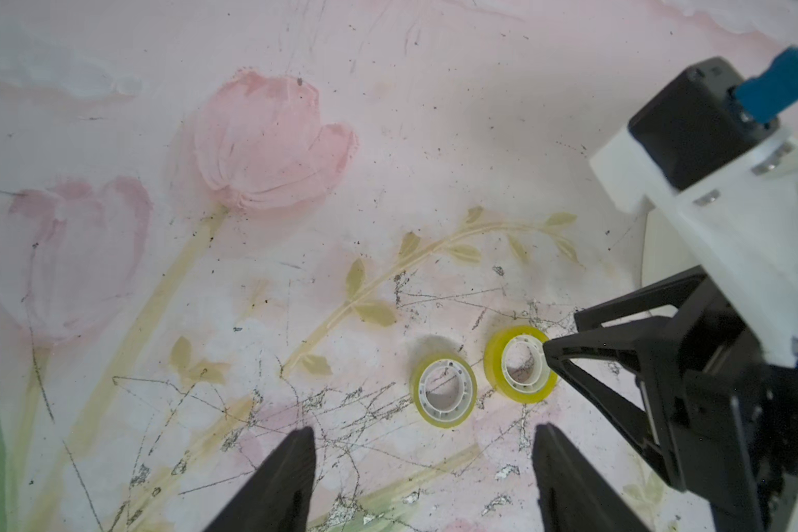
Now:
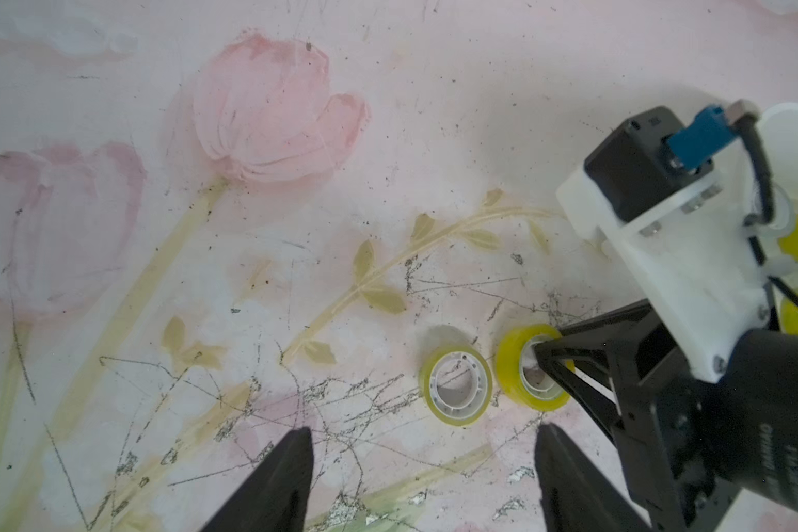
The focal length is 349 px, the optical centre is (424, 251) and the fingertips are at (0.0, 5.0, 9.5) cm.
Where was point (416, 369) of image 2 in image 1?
[407, 377]
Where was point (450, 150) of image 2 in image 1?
[434, 172]
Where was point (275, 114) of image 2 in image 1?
[271, 145]
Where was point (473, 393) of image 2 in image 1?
[459, 398]
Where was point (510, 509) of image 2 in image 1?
[497, 504]
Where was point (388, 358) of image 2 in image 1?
[380, 367]
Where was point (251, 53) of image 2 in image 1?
[247, 90]
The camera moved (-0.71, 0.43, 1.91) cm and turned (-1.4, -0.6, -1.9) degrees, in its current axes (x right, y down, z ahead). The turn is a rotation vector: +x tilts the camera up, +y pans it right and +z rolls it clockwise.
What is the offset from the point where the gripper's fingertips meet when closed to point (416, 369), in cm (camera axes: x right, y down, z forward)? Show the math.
Same point in image 1: (407, 377)
Lens distortion: small
With the camera's turn undone = (407, 377) rotated by (1.4, 0.6, 1.9) degrees = (407, 367)
Parallax in x = 407 − 416 = -9 px, too small to triangulate
Depth ≈ 21.9 cm
Right of the camera ≈ -0.5 cm
Down from the camera ≈ 6.9 cm
Offset = (right, down, depth) − fingertips = (-0.5, 6.9, 21.9) − (0.0, 5.0, 9.5) = (-0.5, 1.9, 12.4) cm
Between the fingers? no
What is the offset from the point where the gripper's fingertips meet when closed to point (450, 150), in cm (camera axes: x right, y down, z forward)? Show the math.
Same point in image 1: (434, 172)
Lens distortion: small
With the camera's turn undone = (434, 172) rotated by (1.4, 0.6, 1.9) degrees = (441, 163)
Parallax in y = 163 − 150 = 13 px
Pixels from centre = 163 − 251 = -88 px
Depth = (focal length × move down − pixels from centre × move ahead) / parallax = (349 × 0.43 − (-88) × 1.91) / 13 = (150.07 − (-168.08)) / 13 = 318.15 / 13 = 24.5 cm
Right of the camera ≈ 1.8 cm
Down from the camera ≈ -6.7 cm
Offset = (right, down, depth) − fingertips = (1.8, -6.7, 24.5) − (0.0, 5.0, 9.5) = (1.8, -11.7, 15.0) cm
Between the fingers? no
